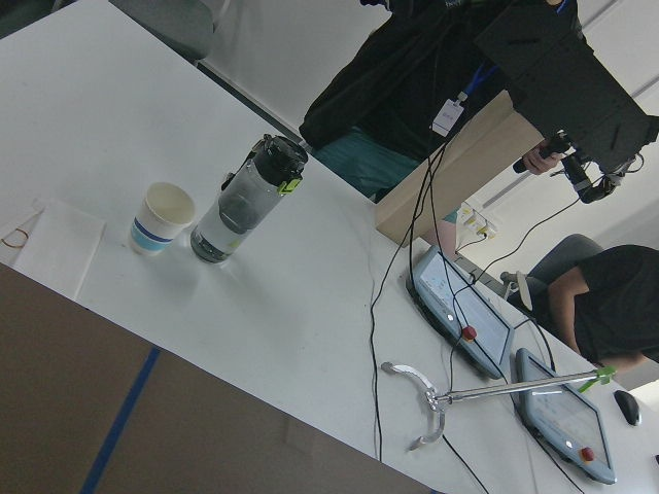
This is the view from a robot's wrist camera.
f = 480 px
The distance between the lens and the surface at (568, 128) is 91.2 cm.
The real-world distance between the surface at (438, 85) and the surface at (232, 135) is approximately 54.2 cm.
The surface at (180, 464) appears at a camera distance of 44.6 cm.
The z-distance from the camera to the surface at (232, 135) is 98.3 cm.
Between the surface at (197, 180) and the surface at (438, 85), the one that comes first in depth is the surface at (197, 180).
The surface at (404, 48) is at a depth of 115.9 cm.
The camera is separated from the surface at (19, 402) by 39.5 cm.
